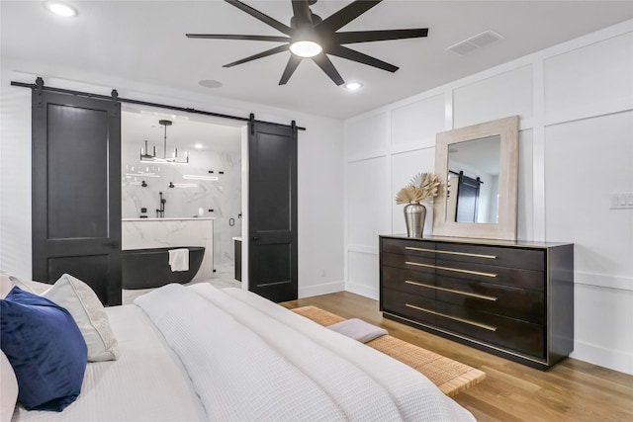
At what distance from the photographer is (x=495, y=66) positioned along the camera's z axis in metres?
3.33

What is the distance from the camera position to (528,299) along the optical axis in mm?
2625

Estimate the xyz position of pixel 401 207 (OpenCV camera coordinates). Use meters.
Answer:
(1.07, -0.05, 4.38)

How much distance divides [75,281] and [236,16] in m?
1.97

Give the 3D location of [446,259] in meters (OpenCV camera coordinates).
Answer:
(1.20, 0.45, 3.20)

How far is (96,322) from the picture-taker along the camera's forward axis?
4.97 feet

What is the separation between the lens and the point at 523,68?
3.14m

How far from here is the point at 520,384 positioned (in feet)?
7.79

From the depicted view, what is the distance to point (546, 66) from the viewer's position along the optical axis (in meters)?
2.99

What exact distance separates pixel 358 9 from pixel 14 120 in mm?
3189

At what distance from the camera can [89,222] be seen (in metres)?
3.40

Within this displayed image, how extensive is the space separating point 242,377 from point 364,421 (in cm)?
41

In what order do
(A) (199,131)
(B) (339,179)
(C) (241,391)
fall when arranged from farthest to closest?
(A) (199,131) → (B) (339,179) → (C) (241,391)

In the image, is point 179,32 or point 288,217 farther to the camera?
point 288,217

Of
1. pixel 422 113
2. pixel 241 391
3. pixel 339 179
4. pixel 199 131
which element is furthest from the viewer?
pixel 199 131

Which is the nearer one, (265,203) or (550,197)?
(550,197)

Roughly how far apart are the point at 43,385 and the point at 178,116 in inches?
133

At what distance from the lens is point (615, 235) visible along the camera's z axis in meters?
2.62

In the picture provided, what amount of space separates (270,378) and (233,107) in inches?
148

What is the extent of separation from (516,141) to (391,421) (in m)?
2.91

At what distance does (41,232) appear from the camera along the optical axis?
3168mm

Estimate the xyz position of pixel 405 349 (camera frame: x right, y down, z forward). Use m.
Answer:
(0.54, 0.85, 2.12)

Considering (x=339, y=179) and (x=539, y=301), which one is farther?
(x=339, y=179)
